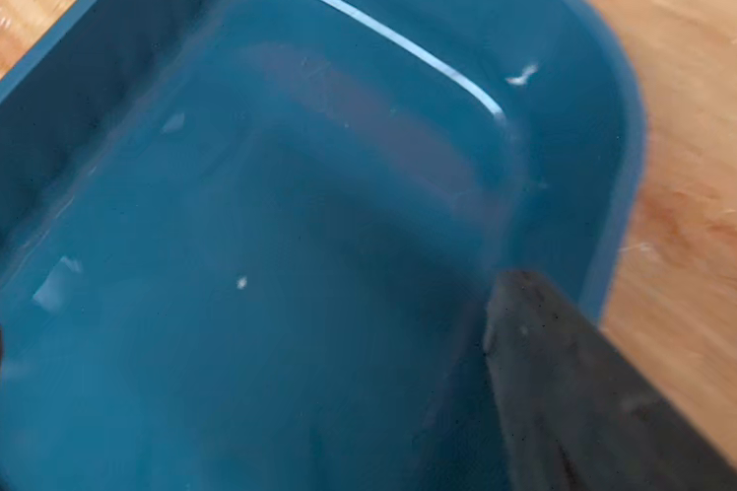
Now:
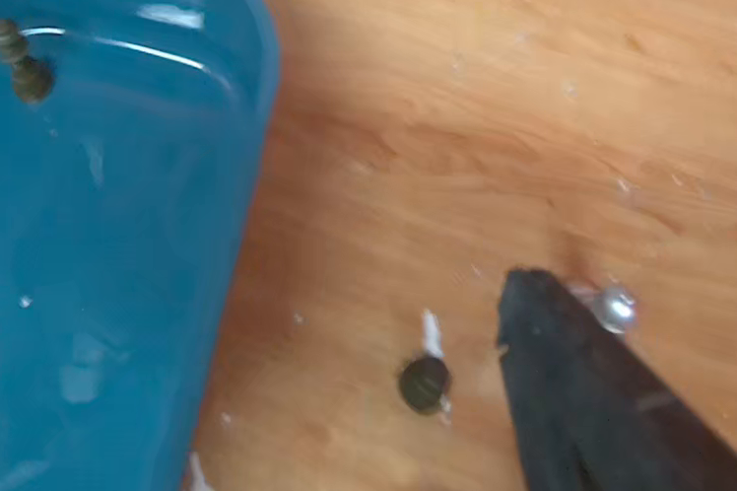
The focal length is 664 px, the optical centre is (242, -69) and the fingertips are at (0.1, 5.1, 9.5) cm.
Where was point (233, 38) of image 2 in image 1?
[524, 65]
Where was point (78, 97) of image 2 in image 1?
[318, 70]
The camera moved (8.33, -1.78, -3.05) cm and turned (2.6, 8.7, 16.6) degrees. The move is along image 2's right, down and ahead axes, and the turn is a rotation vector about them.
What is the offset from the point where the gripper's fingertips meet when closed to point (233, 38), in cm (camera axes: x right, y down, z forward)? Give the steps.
Match in image 1: (524, 65)
Lens distortion: small
Without the rotation = (524, 65) rotated by (-2.6, -8.7, -16.6) degrees = (443, 20)
Parallax in x = 443 − 233 = 210 px
Pixels from centre = 443 − 242 = 201 px
Depth = (focal length × move right − pixels from centre × move ahead) / parallax = (664 × 8.33 − 201 × (-3.05)) / 210 = (5531.12 − (-613.05)) / 210 = 6144.17 / 210 = 29.3 cm
Right of the camera ≈ -0.4 cm
Down from the camera ≈ 4.4 cm
From the fingertips = (right, down, depth) − fingertips = (-0.4, 4.4, 29.3) − (0.1, 5.1, 9.5) = (-0.5, -0.7, 19.8) cm
Is that point where the fingertips would close? no
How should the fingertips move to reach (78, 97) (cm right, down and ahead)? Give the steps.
Match in image 1: (318, 70)
Lens distortion: small
Without the rotation = (318, 70) rotated by (-2.6, -8.7, -16.6) degrees = (259, 87)
Parallax in x = 259 − 78 = 181 px
Pixels from centre = 259 − 242 = 17 px
Depth = (focal length × move right − pixels from centre × move ahead) / parallax = (664 × 8.33 − 17 × (-3.05)) / 181 = (5531.12 − (-51.85)) / 181 = 5582.97 / 181 = 30.8 cm
Right of the camera ≈ -7.6 cm
Down from the camera ≈ 7.2 cm
From the fingertips = (right, down, depth) − fingertips = (-7.6, 7.2, 30.8) − (0.1, 5.1, 9.5) = (-7.7, 2.1, 21.3) cm
Is that point where the fingertips would close? no
